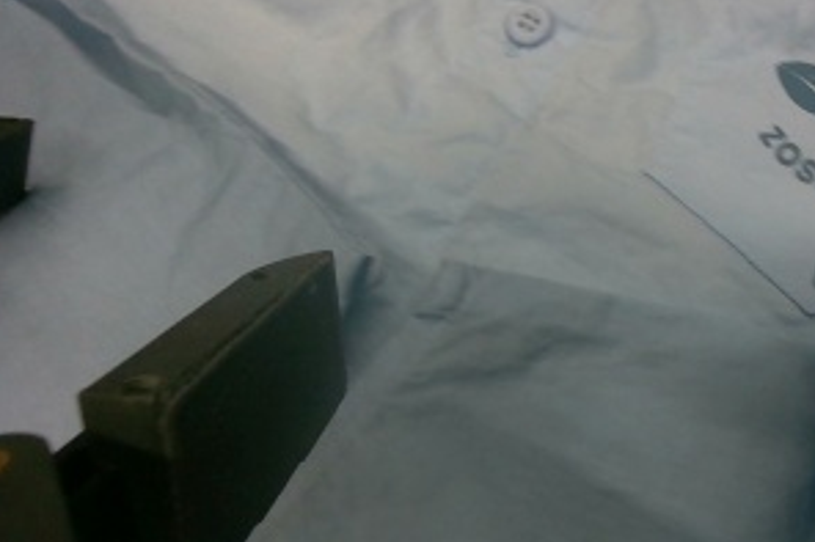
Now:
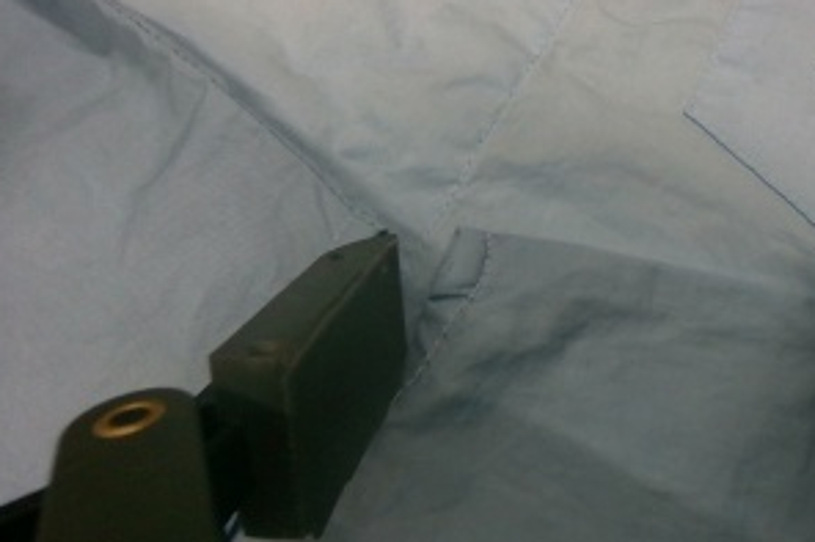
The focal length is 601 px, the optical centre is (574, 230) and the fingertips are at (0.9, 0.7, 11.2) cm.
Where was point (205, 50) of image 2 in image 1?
[246, 111]
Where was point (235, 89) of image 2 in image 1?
[268, 143]
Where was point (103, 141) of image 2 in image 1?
[161, 187]
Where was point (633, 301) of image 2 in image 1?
[590, 328]
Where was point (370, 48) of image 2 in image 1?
[381, 109]
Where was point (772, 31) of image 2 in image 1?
[719, 102]
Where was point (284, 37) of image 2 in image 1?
[311, 99]
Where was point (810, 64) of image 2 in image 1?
[751, 128]
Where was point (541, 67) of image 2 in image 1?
[523, 127]
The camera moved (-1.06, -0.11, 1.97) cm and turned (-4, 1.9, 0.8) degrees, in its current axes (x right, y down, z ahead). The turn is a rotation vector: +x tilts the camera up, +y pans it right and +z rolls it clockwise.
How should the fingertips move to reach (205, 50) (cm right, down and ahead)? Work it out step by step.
In image 1: (246, 111)
Lens distortion: small
Corrected for the turn = (246, 111) rotated by (4, -1.9, -0.8) degrees = (212, 69)
Parallax in y = 69 - 50 = 19 px
Pixels from centre = 69 - 230 = -161 px
Depth = (focal length * move down - pixels from centre * move ahead) / parallax = (601 * (-0.11) - (-161) * 1.97) / 19 = (-66.11 - (-317.17)) / 19 = 251.06 / 19 = 13.2 cm
Right of the camera = (x - centre x) * depth / focal length = (205 - 574) * 13.2 / 601 = -8.1 cm
Down from the camera = (y - centre y) * depth / focal length = (50 - 230) * 13.2 / 601 = -4.0 cm
From the fingertips = (right, down, depth) - fingertips = (-8.1, -4.0, 13.2) - (0.9, 0.7, 11.2) = (-9.0, -4.7, 2.0) cm
If I closed now, would that point be between the fingertips? no
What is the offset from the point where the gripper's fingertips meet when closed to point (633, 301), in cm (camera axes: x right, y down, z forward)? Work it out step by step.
In image 1: (590, 328)
Lens distortion: small
Corrected for the turn = (590, 328) rotated by (4, -1.9, -0.8) degrees = (571, 285)
Parallax in x = 571 - 633 = -62 px
Pixels from centre = 571 - 574 = -3 px
Depth = (focal length * move right - pixels from centre * move ahead) / parallax = (601 * (-1.06) - (-3) * 1.97) / (-62) = (-637.06 - (-5.91)) / (-62) = -631.15 / (-62) = 10.2 cm
Right of the camera = (x - centre x) * depth / focal length = (633 - 574) * 10.2 / 601 = 1.0 cm
Down from the camera = (y - centre y) * depth / focal length = (301 - 230) * 10.2 / 601 = 1.2 cm
From the fingertips = (right, down, depth) - fingertips = (1.0, 1.2, 10.2) - (0.9, 0.7, 11.2) = (0.1, 0.5, -1.0) cm
If I closed now, would that point be between the fingertips? yes
